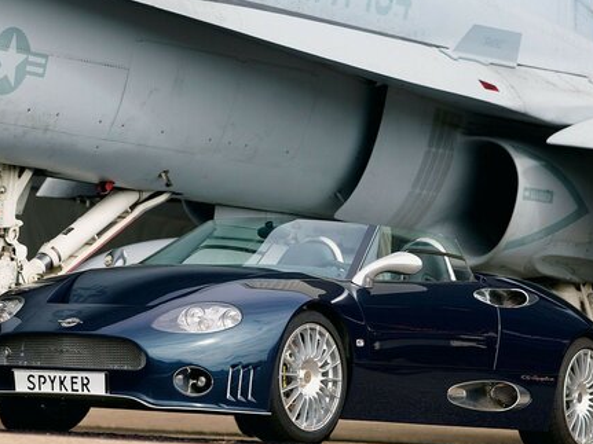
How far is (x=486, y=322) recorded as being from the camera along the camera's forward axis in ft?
56.6

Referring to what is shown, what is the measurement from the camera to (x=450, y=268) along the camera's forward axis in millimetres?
18069

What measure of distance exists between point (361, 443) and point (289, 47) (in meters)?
3.20

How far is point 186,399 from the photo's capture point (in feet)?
49.0

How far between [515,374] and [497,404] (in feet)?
0.61

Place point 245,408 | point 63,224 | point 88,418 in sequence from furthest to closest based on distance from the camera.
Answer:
point 63,224 → point 88,418 → point 245,408

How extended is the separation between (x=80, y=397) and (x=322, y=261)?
8.13 feet

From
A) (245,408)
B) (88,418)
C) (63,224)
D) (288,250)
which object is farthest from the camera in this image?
(63,224)

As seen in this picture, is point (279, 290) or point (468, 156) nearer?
point (279, 290)

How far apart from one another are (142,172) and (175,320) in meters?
7.67

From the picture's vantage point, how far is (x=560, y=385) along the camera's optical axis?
58.1 ft

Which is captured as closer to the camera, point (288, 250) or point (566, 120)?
point (288, 250)

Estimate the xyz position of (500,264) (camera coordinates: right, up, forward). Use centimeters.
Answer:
(159, -33, 2578)

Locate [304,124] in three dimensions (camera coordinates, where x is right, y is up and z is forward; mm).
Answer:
(61, 719, 24220)

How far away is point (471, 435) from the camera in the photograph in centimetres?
2473

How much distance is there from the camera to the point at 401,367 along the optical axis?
16.3 meters

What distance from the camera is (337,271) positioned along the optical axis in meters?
16.9

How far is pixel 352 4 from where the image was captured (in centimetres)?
2430

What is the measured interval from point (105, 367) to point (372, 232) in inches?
110

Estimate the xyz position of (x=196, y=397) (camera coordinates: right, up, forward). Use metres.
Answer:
(-0.46, -0.80, 14.93)

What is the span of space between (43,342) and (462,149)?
37.0 ft

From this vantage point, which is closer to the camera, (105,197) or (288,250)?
(288,250)

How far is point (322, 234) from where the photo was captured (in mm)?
17720
